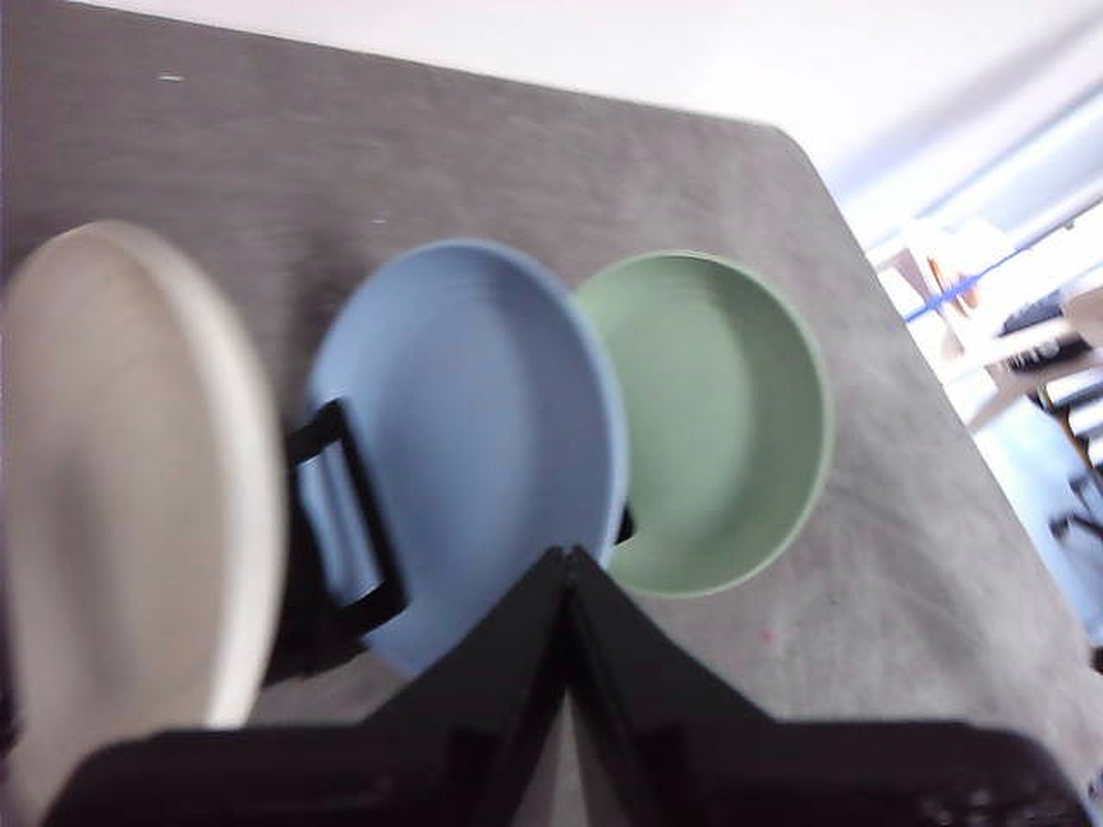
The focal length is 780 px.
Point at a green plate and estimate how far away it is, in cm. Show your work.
Pixel: (714, 357)
Endpoints: (690, 251), (732, 585)
Size in pixels = √((732 - 690)² + (585 - 251)²) = 337 px
True size ≈ 19.0 cm
Distance = focal length · true size / size in pixels = 780 · 19.0 / 337 = 44.0 cm
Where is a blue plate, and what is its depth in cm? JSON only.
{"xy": [469, 371], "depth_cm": 37.8}
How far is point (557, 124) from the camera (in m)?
0.728
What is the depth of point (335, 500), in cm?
40.7
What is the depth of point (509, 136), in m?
0.680
